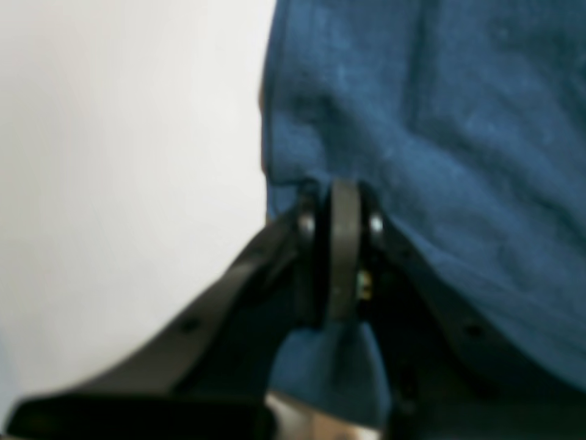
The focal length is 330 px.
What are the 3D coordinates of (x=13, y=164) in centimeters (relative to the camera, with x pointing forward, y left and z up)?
(12.5, 9.6, 1.9)

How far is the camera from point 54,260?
0.126 meters

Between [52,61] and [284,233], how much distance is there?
0.102 metres

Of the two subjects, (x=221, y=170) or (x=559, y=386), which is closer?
(x=559, y=386)

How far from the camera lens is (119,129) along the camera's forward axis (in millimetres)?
123

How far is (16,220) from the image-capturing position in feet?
0.413

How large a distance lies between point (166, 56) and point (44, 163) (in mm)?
56

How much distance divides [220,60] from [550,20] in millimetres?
126

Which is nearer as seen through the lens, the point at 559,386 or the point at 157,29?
the point at 559,386

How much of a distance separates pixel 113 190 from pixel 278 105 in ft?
0.213

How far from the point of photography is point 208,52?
0.120 metres

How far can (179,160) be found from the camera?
0.122m

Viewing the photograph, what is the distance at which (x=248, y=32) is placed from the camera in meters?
0.119

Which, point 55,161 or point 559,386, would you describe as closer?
point 559,386

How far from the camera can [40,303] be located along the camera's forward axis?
0.126m

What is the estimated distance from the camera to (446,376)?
5.7 cm

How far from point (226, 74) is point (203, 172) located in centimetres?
3.5

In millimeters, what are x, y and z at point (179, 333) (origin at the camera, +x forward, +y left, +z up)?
(63, 21, -21)

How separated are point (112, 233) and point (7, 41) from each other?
0.074 m

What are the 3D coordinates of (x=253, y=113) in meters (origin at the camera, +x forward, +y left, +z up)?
(0.120, 0.014, 0.037)

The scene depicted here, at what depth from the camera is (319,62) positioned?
11.7 centimetres
